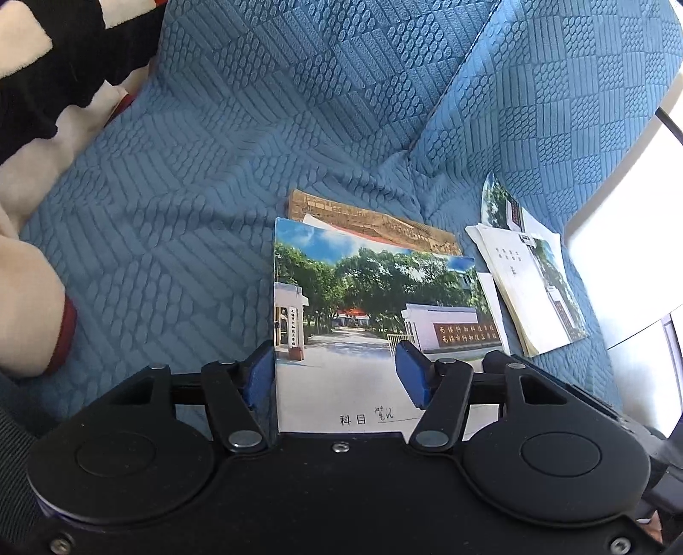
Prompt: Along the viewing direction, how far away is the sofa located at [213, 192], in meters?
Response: The camera is 0.243 m from the sofa located at [213, 192].

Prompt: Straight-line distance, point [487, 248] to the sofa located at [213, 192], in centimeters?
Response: Around 30.8 cm.

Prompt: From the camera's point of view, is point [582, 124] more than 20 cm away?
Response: Yep

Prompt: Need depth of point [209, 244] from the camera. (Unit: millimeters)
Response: It's roughly 222 mm from the lens.

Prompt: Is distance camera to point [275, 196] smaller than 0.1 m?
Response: Nope

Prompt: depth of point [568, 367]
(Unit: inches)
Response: Close to 12.3 in.

